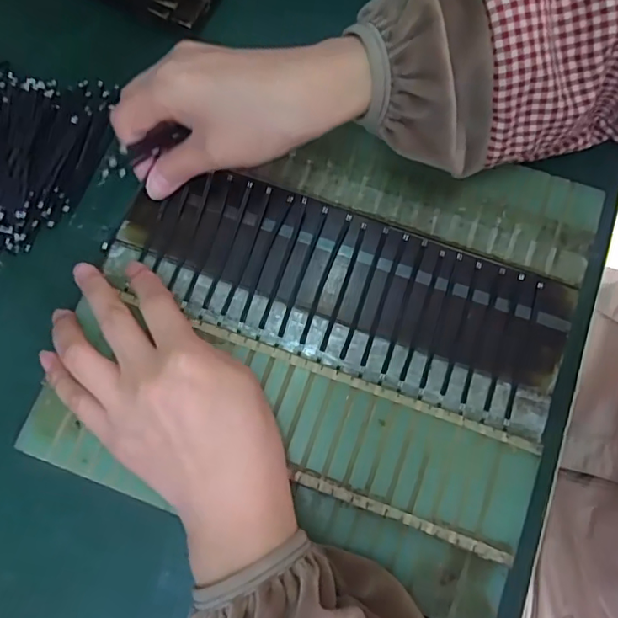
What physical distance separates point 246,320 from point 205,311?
2.4 centimetres

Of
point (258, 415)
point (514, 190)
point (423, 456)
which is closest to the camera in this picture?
point (258, 415)

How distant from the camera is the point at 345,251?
0.311 metres

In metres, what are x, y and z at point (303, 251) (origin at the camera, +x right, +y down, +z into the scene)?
(-0.003, -0.035, 0.314)

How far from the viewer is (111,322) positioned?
0.271m

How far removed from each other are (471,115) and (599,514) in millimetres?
247

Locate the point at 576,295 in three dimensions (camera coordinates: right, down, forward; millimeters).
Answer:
(156, -8, 305)

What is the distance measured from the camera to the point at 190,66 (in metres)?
0.258

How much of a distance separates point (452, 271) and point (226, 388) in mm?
151

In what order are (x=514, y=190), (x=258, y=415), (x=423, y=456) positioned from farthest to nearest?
(x=514, y=190), (x=423, y=456), (x=258, y=415)

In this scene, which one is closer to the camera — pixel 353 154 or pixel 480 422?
pixel 480 422

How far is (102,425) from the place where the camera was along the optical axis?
26.1 centimetres

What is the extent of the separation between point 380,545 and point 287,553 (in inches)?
2.70

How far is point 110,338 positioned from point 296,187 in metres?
0.142

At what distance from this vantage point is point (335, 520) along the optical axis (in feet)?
0.916

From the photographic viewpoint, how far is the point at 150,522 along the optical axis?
0.281 m

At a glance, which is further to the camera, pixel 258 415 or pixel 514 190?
pixel 514 190

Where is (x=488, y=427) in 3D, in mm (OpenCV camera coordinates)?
(97, 64, 283)

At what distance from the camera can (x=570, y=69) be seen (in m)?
0.278

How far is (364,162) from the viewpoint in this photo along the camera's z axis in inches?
12.79

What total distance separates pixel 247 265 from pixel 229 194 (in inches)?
1.82

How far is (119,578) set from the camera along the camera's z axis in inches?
10.86

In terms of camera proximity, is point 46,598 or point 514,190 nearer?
point 46,598
